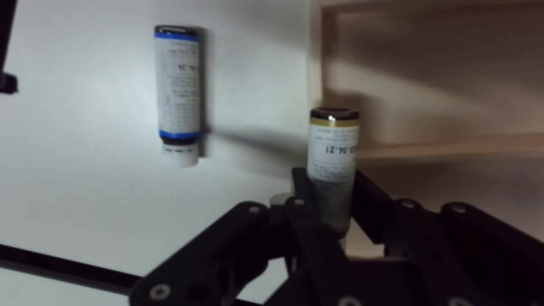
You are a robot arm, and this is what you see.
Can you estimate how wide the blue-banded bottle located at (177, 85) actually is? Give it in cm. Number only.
2.4

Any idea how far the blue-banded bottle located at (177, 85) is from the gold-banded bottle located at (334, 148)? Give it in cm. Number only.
9.7

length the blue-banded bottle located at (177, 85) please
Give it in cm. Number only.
8.0

